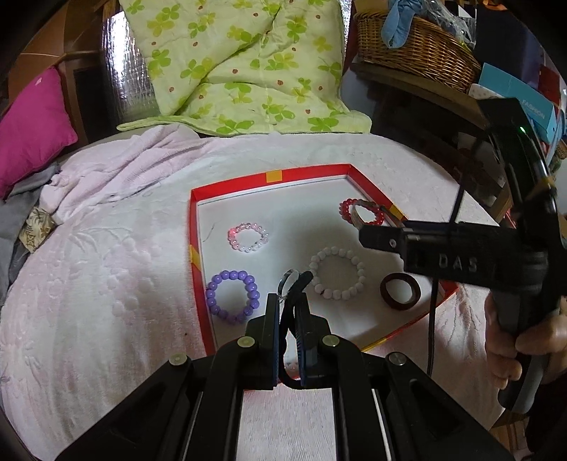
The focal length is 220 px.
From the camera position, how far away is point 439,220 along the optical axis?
0.318 m

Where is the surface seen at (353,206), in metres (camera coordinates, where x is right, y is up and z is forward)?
(0.102, 0.054, 0.306)

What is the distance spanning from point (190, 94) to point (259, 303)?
0.756m

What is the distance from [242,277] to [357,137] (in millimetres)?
552

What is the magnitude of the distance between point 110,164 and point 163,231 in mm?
269

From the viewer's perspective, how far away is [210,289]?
20.5cm

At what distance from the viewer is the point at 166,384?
0.050 m

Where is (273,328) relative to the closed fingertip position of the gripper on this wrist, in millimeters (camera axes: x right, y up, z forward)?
(-4, 0, -47)

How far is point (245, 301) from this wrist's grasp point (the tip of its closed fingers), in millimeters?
84

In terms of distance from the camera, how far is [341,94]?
0.803 meters

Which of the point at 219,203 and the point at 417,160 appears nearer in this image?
the point at 219,203

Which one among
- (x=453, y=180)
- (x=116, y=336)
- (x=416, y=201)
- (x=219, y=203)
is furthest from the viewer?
(x=453, y=180)

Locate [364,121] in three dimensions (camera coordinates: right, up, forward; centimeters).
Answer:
(26.4, 39.8, 59.2)

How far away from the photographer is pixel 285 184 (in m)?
0.331

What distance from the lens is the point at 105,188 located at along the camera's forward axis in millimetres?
341

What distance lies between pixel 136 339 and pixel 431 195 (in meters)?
0.539

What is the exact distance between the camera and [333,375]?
6.3cm

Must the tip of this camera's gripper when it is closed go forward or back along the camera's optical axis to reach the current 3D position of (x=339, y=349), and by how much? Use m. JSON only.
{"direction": "back", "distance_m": 0.061}

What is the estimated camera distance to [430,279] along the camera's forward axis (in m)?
0.228

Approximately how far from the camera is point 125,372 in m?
0.143

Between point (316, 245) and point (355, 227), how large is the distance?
66 mm

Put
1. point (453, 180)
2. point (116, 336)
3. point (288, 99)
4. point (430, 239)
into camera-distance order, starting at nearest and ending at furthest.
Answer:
point (430, 239)
point (116, 336)
point (453, 180)
point (288, 99)

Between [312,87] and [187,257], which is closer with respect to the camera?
[187,257]

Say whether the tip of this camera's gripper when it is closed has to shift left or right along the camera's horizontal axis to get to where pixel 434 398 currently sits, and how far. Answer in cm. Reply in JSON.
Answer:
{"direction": "right", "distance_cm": 4.7}

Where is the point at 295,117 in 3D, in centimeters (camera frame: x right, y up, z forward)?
(3.9, 39.4, 60.2)

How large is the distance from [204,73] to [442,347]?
891 millimetres

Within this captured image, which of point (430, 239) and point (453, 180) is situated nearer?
point (430, 239)
